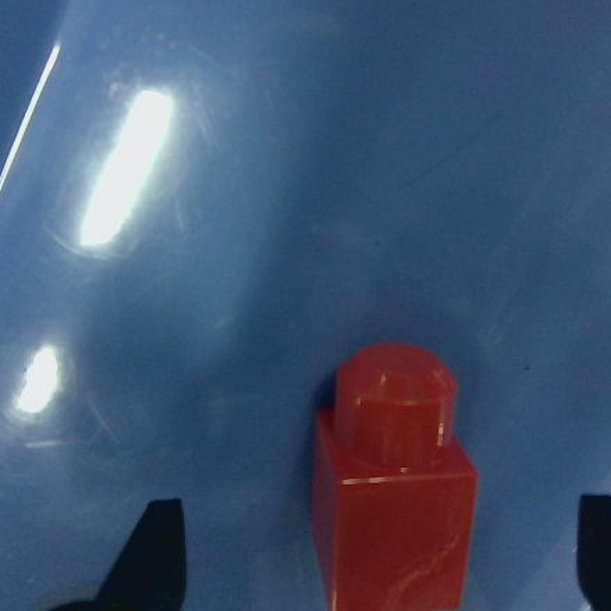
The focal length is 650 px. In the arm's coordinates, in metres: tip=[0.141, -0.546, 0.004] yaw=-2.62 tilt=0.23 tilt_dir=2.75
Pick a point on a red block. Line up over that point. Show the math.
Red block: pixel (394, 498)
Spot straight below the gripper: (376, 511)
Offset right in the picture ≈ 0.001 m
Offset up in the picture ≈ 0.013 m
Picture right, in the arm's axes = (cos(yaw), sin(yaw)) = (cos(-2.62), sin(-2.62)) = (-0.867, -0.498)
Picture up, in the arm's axes = (-sin(yaw), cos(yaw)) = (0.498, -0.867)
Move = offset right · picture right + offset up · picture up = 0.001 · (-0.867, -0.498) + 0.013 · (0.498, -0.867) = (0.006, -0.012) m
Target = tip + move = (0.141, -0.546) + (0.006, -0.012) = (0.147, -0.558) m
Distance to move = √(0.006² + (-0.012)²) = 0.013 m
Lined up before the move (within 0.02 m)? 0.013 < 0.02, so yes
